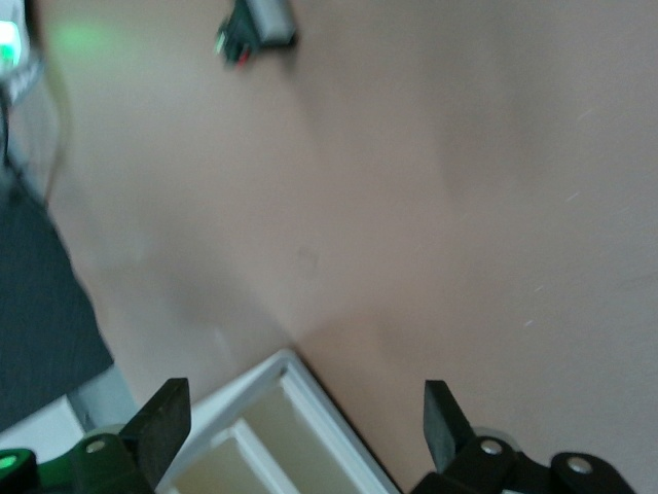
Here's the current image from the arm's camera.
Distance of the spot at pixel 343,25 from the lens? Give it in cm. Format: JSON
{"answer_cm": 25.0}
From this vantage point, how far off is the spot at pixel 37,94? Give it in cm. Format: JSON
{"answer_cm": 50.4}
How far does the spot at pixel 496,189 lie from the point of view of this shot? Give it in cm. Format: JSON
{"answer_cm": 23.6}
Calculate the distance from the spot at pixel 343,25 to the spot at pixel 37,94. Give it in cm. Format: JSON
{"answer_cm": 46.3}
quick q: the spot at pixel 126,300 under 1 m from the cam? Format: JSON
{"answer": true}
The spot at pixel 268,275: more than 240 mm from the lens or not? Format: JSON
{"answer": true}
